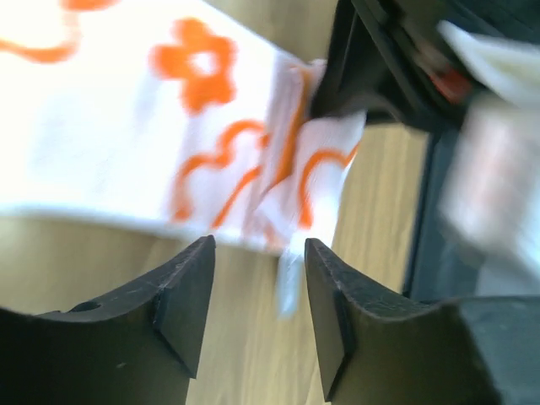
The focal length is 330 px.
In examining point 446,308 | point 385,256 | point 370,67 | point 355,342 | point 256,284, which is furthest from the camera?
point 385,256

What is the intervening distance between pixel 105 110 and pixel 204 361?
165 millimetres

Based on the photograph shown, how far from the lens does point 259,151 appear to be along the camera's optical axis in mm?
221

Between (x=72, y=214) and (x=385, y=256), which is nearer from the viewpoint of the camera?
(x=72, y=214)

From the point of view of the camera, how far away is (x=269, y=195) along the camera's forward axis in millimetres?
220

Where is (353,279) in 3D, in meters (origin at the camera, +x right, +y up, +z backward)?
(0.023, -0.021, -0.094)

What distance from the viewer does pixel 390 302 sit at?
0.075m

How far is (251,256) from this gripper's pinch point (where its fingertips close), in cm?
8.0

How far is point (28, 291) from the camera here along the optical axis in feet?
0.530

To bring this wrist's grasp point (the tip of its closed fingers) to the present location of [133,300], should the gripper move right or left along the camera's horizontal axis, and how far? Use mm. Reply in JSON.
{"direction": "left", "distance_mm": 27}

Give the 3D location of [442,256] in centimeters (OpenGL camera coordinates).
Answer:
(18.2, -5.2, -35.0)

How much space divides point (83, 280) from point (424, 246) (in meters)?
0.300

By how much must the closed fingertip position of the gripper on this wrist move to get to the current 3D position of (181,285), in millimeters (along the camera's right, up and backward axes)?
(-21, -7, 52)

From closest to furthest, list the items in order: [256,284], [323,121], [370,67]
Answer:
1. [370,67]
2. [323,121]
3. [256,284]

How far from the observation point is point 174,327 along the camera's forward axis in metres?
0.090

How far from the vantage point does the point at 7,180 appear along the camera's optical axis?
152 millimetres

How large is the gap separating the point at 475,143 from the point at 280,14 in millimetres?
178

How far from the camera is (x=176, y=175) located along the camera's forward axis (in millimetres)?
194

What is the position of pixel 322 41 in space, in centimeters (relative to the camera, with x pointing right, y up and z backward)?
(3.7, 12.0, -23.8)

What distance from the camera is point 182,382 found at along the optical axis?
0.099 m

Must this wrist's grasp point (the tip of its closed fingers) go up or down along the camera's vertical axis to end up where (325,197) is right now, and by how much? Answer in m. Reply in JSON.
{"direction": "up", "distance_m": 0.022}

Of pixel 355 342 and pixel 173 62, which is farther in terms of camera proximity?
pixel 173 62

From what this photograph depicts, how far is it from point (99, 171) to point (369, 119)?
15.2 centimetres

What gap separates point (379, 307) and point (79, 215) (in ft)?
0.521

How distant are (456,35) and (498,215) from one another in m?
0.056

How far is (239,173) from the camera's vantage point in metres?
0.215

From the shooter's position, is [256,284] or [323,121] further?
[256,284]
